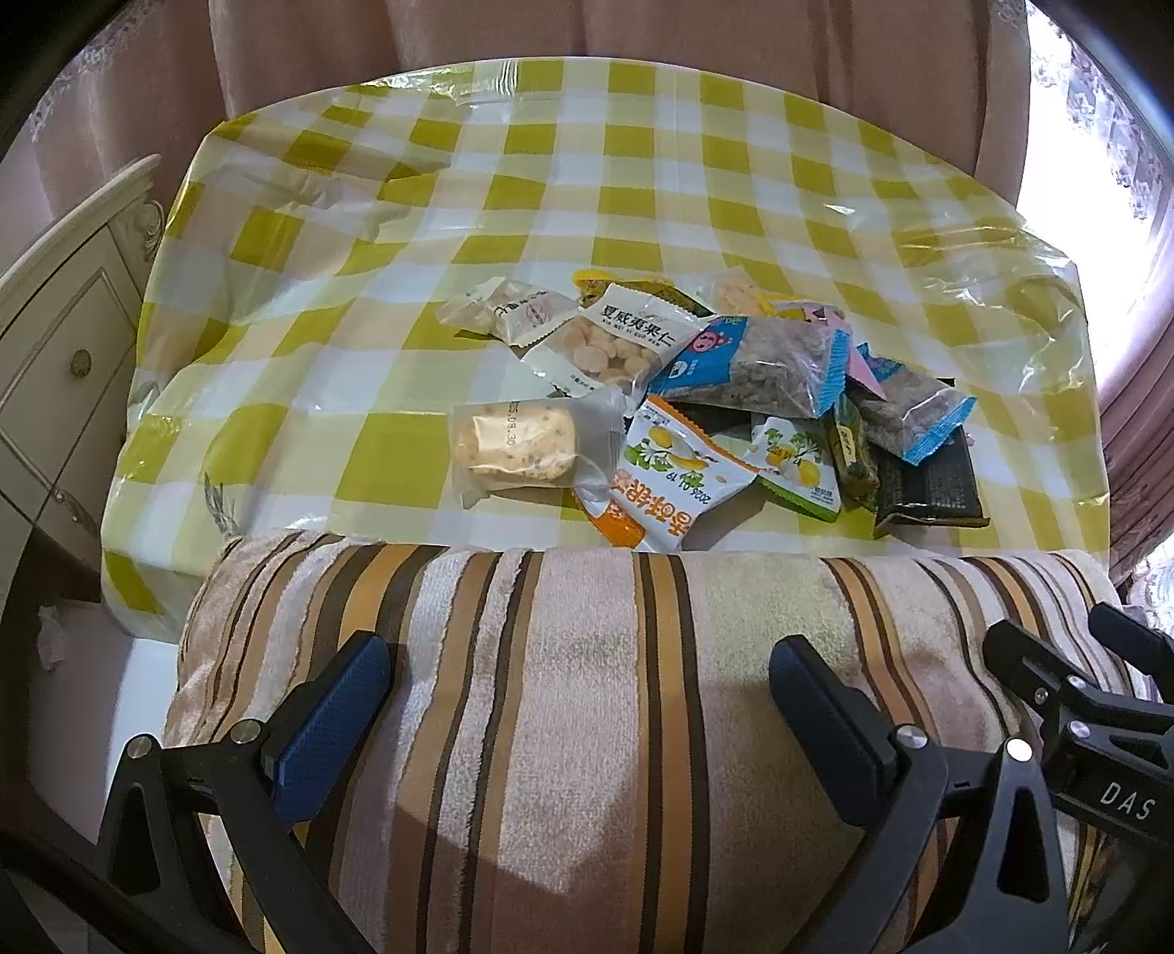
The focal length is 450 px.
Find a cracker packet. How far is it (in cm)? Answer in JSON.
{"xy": [514, 448], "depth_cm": 19.2}
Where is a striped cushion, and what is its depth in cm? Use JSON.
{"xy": [588, 661], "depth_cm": 10.9}
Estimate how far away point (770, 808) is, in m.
0.079
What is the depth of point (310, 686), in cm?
7.9
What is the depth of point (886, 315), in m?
0.324
